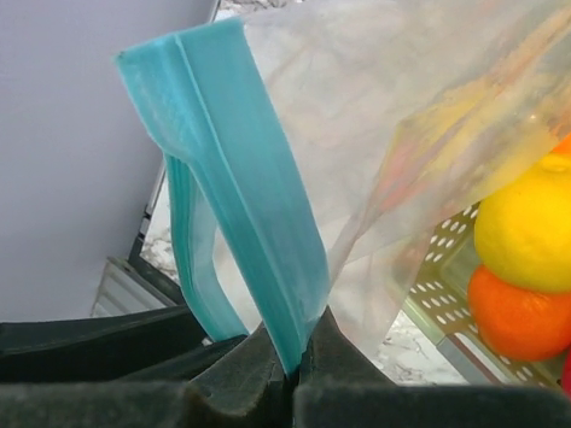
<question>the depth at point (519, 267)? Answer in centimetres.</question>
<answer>24.6 cm</answer>
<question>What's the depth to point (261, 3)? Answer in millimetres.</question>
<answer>556 mm</answer>
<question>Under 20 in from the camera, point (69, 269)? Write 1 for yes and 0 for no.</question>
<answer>0</answer>
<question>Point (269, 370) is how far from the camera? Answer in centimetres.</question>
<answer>8.4 cm</answer>
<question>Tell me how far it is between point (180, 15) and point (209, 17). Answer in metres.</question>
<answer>0.037 m</answer>
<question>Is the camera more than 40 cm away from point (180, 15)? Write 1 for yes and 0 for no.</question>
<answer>1</answer>
